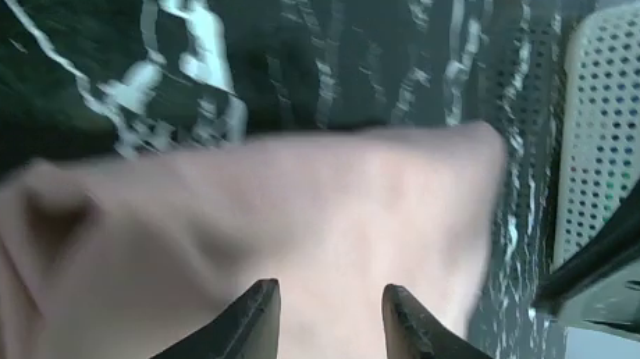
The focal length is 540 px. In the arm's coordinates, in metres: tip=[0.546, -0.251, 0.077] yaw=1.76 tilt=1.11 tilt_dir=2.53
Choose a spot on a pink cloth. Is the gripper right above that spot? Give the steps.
Pink cloth: pixel (74, 270)
Where the gripper would land: (183, 259)
Error right in the image ≈ -0.045 m
Error up in the image ≈ 0.009 m, ignoring height (the point only appears below the landing spot because of the viewpoint)
Image right, in the arm's axes = (cos(yaw), sin(yaw)) = (cos(1.76), sin(1.76)) = (-0.188, 0.982)
Image up, in the arm's axes = (-sin(yaw), cos(yaw)) = (-0.982, -0.188)
Move = error right × image right + error up × image up = -0.045 × (-0.188, 0.982) + 0.009 × (-0.982, -0.188) = (0.000, -0.046) m
Goal = tip + move = (0.546, -0.251) + (0.000, -0.046) = (0.546, -0.297) m
Distance to move = √(0.000² + (-0.046)²) = 0.046 m
Lined up (within 0.02 m)? 0.046 ≥ 0.02, so no
